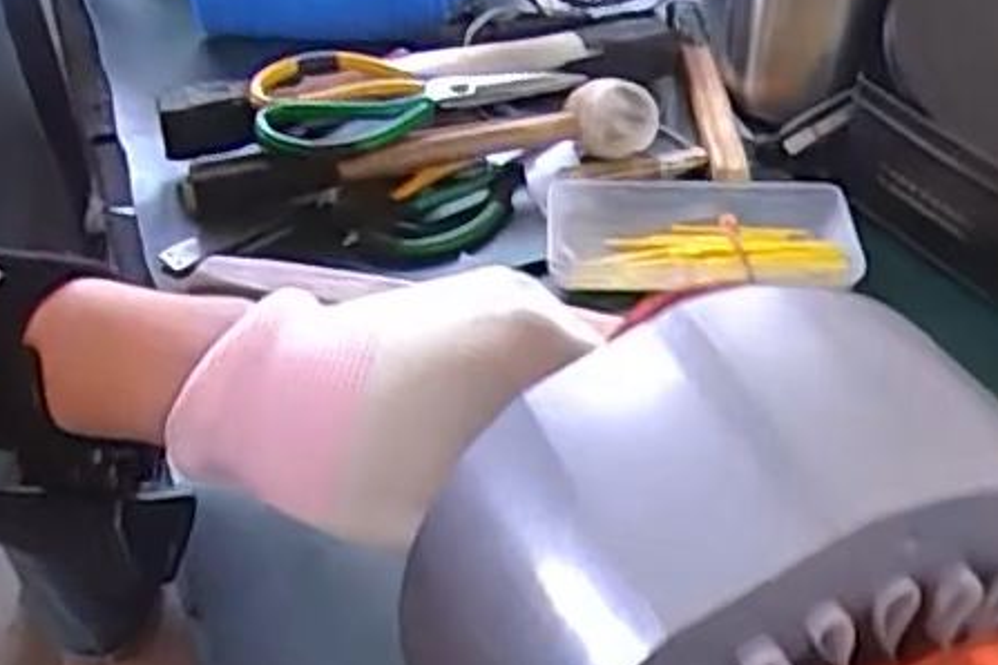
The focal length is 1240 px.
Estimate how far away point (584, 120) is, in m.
0.691
